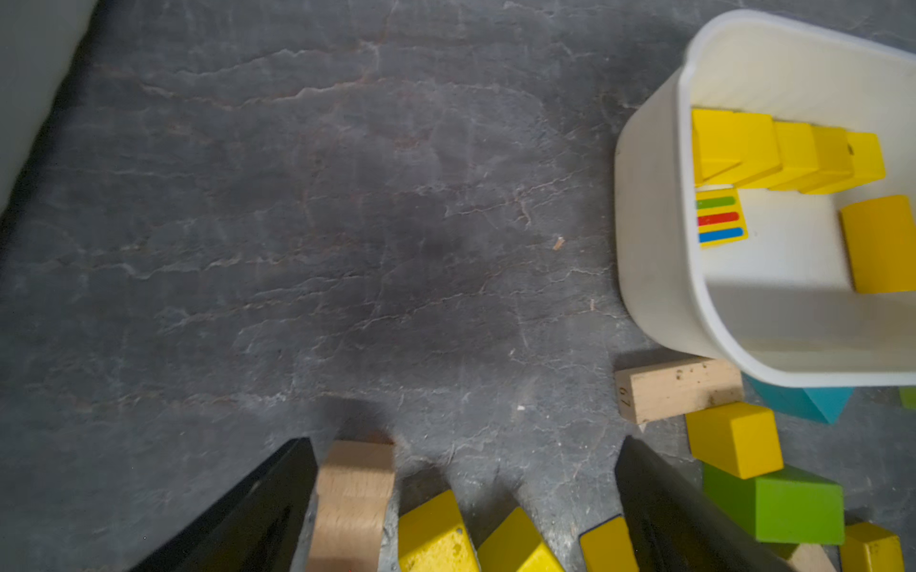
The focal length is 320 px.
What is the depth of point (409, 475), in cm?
15.6
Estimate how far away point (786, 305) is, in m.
0.215
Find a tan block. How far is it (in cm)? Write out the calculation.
Location: (355, 495)
Edges: (318, 504), (386, 512)
Apparent span = √((386 - 318)² + (512 - 504)²) = 68 px
Actual span ≈ 2.9 cm
Distance from the camera = focal length × actual span / apparent span = 320 × 2.9 / 68 = 13.6 cm
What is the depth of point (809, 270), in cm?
22.3
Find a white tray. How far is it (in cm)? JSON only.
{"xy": [653, 247], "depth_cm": 15.5}
